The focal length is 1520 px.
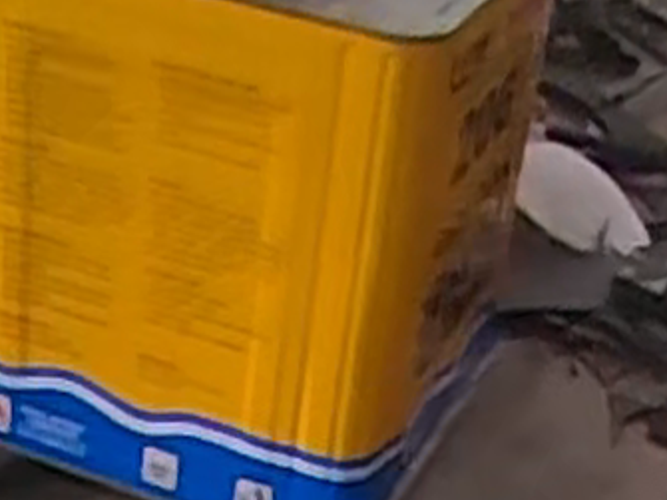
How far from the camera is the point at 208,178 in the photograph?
644mm

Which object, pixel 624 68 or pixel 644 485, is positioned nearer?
pixel 644 485

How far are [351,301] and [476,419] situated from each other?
17.7 cm

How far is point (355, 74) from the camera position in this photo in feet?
1.93

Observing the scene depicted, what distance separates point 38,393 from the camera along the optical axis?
72.9 centimetres

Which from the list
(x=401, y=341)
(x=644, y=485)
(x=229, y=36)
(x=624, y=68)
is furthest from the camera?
(x=624, y=68)

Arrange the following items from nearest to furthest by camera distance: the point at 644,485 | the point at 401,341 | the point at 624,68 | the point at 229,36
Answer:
the point at 229,36 → the point at 401,341 → the point at 644,485 → the point at 624,68

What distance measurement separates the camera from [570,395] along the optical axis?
835 millimetres

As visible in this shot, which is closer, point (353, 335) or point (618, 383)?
point (353, 335)

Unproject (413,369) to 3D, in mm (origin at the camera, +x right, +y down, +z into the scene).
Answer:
(37, 55, 704)

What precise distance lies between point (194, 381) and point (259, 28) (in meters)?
0.17

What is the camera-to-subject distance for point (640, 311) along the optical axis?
895 mm

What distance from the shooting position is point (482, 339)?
823mm

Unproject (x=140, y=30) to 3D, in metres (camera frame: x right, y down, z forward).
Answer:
(-0.077, -0.087, 0.610)

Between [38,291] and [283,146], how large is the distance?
0.512ft

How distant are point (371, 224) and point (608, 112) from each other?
529 millimetres

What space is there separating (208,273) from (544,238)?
34.9 cm

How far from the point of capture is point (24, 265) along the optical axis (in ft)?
2.30

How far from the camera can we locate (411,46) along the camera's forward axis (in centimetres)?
58.3

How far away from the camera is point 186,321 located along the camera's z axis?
67.4 centimetres

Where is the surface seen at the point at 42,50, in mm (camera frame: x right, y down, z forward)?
(-123, -84, 650)

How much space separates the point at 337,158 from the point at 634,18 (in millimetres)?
707

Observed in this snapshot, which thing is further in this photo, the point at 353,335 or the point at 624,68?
the point at 624,68
